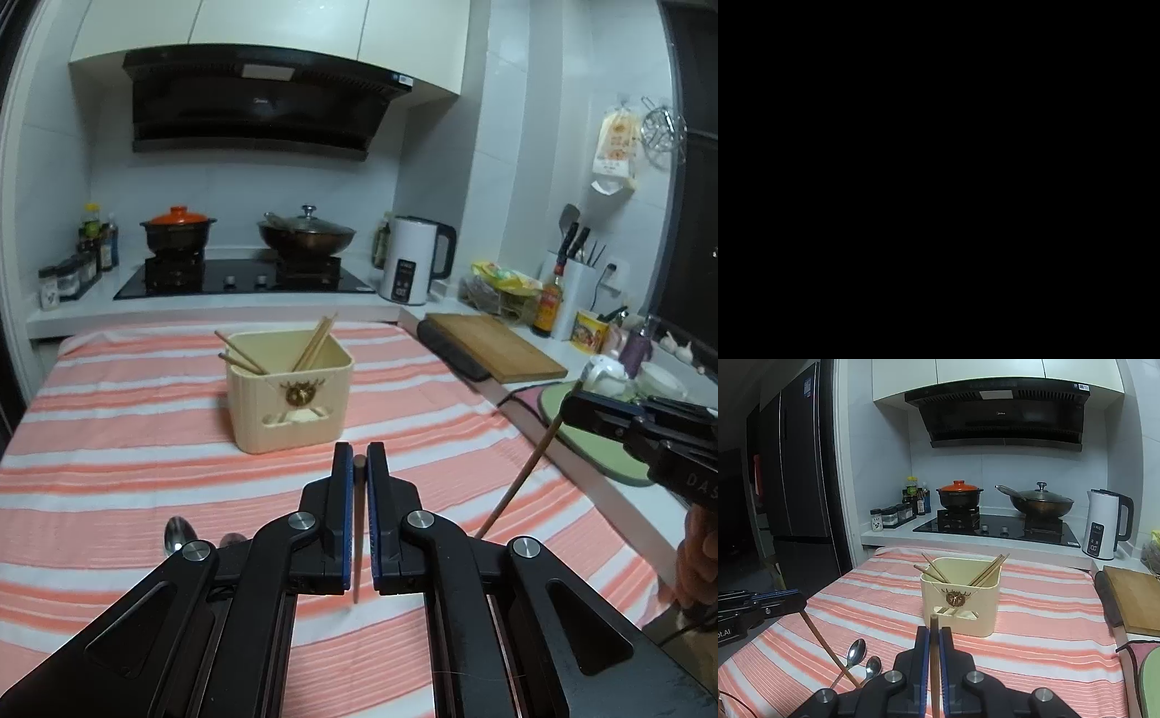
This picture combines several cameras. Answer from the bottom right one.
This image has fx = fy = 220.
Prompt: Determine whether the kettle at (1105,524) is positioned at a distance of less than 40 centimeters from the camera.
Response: no

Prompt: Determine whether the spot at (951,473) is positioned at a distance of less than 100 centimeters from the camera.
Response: no

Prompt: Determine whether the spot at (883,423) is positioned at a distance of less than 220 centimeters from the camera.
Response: yes

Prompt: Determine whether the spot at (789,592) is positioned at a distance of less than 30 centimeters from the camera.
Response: yes

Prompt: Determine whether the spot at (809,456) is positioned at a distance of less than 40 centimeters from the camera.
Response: no

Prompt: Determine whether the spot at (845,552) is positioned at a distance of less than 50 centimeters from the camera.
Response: no

